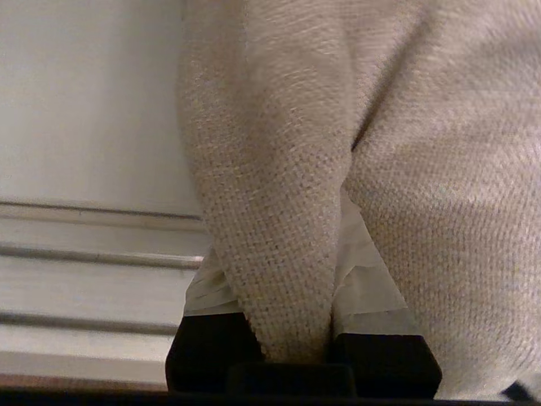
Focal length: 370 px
1. Tell me how far into the scene the point at column 74, row 118 sits, measured from the camera. Roughly is fine.
Approximately 24 centimeters
2. What depth would a depth sensor at the camera report for the point at column 61, row 247? Roughly is fine.
Approximately 23 centimeters
3. How far from the point at column 61, row 247 is the point at column 60, row 339? Roughly is fine.
Approximately 6 centimeters
4. What's the range from the camera to the point at column 149, row 181? Roughly is fine.
Approximately 24 centimeters
5. How far is the point at column 39, row 264 from me, looking through this camera? Roughly is fine.
Approximately 23 centimeters
6. Need depth of the point at column 7, row 308 from the camera. Roughly is fine.
Approximately 22 centimeters
7. What's the depth to the point at column 60, row 339? Roughly is fine.
Approximately 22 centimeters
